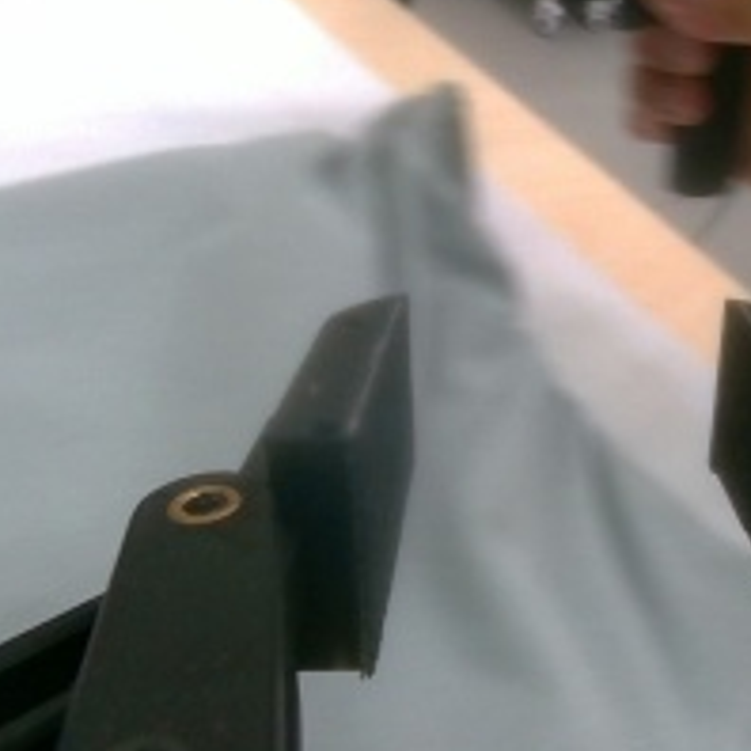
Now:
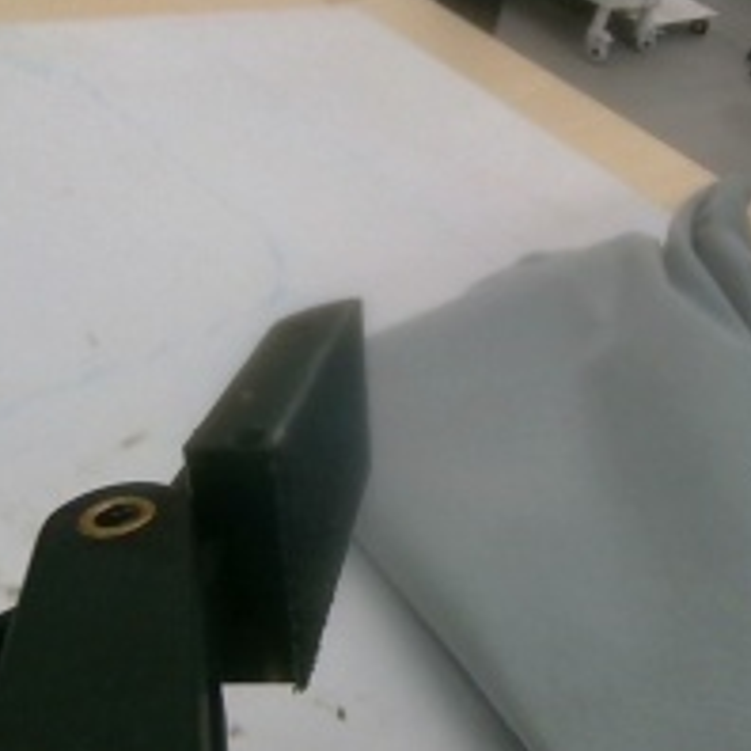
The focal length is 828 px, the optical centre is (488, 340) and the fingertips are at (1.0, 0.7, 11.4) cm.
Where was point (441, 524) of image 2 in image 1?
out of view
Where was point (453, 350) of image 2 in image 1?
[45, 228]
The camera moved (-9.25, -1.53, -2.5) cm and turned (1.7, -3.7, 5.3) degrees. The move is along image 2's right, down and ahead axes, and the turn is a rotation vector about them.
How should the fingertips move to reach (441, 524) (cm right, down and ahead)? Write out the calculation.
Match in image 1: out of view, so can't triangulate
Depth: about 20.7 cm
Right of the camera = (x - centre x) * depth / focal length = (441 - 488) * 20.7 / 828 = -1.2 cm
Down from the camera = (y - centre y) * depth / focal length = (524 - 340) * 20.7 / 828 = 4.6 cm
From the fingertips = (right, down, depth) - fingertips = (-1.2, 4.6, 20.7) - (1.0, 0.7, 11.4) = (-2.2, 3.9, 9.3) cm
Between the fingers? no
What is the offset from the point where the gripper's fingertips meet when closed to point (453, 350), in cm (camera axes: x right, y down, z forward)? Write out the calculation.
Match in image 1: (45, 228)
Lens distortion: small
Corrected for the turn = (45, 228) rotated by (-1.7, 3.7, -5.3) degrees = (106, 294)
Shift in x = 106 - 453 = -347 px
Pixels from centre = 106 - 488 = -382 px
Depth = (focal length * move right - pixels from centre * move ahead) / shift = (828 * (-9.25) - (-382) * (-2.5)) / (-347) = (-7659 - 955) / (-347) = -8614 / (-347) = 24.8 cm
Right of the camera = (x - centre x) * depth / focal length = (453 - 488) * 24.8 / 828 = -1.0 cm
Down from the camera = (y - centre y) * depth / focal length = (350 - 340) * 24.8 / 828 = 0.3 cm
From the fingertips = (right, down, depth) - fingertips = (-1.0, 0.3, 24.8) - (1.0, 0.7, 11.4) = (-2.0, -0.4, 13.4) cm
Between the fingers? no
